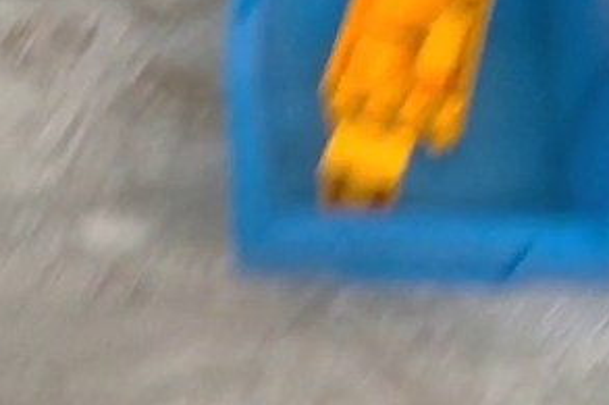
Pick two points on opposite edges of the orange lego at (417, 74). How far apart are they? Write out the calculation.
Real span ~ 6.8 cm
Endpoints: (331, 55), (473, 87)
Apparent span = sqrt((473 - 331)**2 + (87 - 55)**2) = 146 px
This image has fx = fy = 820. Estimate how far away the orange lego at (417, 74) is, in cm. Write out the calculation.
Distance from the camera = focal length * real span / apparent span = 820 * 6.8 / 146 = 38.2 cm
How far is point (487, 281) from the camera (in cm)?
32.9
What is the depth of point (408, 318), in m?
0.351
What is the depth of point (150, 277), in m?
0.360
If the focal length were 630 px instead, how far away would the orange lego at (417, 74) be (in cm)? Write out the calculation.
Distance from the camera = focal length * real span / apparent span = 630 * 6.8 / 146 = 29.3 cm
